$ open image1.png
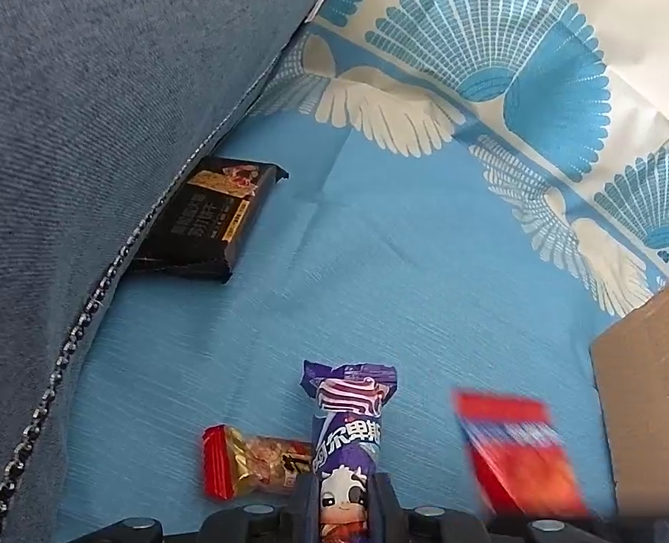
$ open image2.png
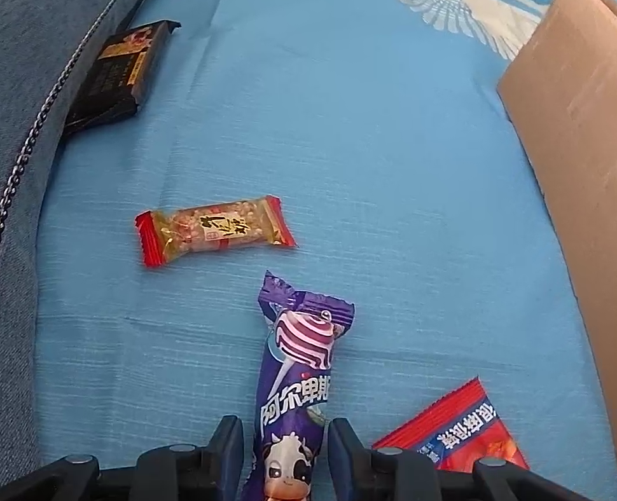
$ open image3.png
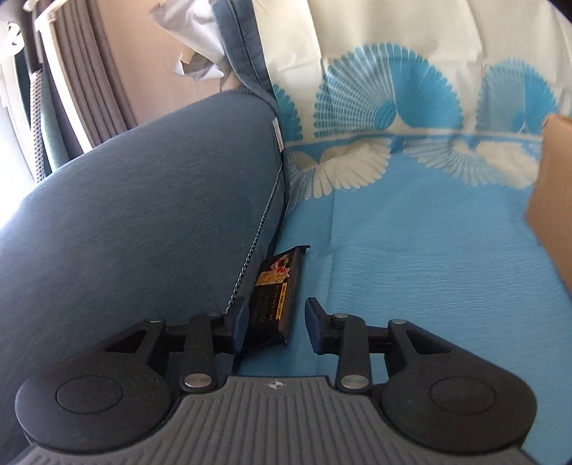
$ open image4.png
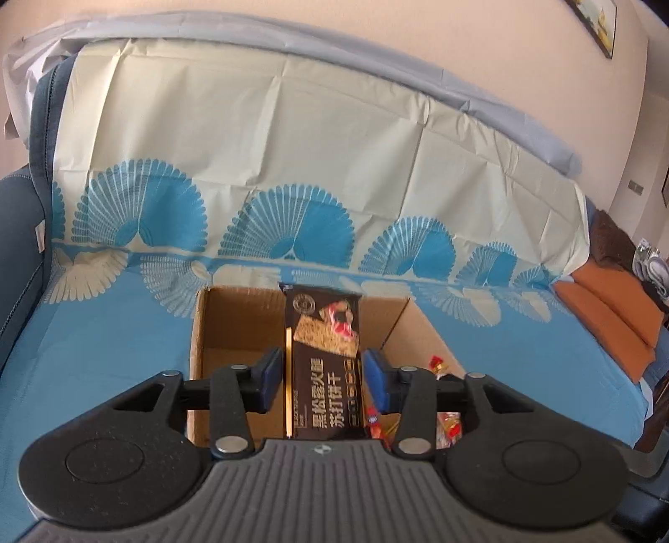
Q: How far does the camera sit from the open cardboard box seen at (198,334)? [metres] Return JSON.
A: {"result_m": 0.270}
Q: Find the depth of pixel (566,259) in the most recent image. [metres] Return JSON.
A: {"result_m": 0.976}
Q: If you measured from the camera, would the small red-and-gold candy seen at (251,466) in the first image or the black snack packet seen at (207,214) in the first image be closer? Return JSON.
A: {"result": "small red-and-gold candy"}
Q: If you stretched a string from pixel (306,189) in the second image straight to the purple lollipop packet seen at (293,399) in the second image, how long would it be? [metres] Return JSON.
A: {"result_m": 0.127}
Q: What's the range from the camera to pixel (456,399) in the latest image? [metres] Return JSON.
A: {"result_m": 0.091}
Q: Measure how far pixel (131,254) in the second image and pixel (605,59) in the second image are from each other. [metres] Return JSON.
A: {"result_m": 0.302}
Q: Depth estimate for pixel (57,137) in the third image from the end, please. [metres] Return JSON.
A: {"result_m": 0.219}
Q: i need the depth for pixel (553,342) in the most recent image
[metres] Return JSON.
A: {"result_m": 0.691}
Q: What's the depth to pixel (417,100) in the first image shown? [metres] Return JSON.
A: {"result_m": 0.501}
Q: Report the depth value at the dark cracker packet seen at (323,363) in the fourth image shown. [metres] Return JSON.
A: {"result_m": 0.148}
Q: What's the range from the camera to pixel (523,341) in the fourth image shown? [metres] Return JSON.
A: {"result_m": 0.654}
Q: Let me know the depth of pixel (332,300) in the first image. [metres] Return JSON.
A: {"result_m": 0.277}
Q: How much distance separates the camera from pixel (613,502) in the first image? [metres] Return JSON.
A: {"result_m": 0.287}
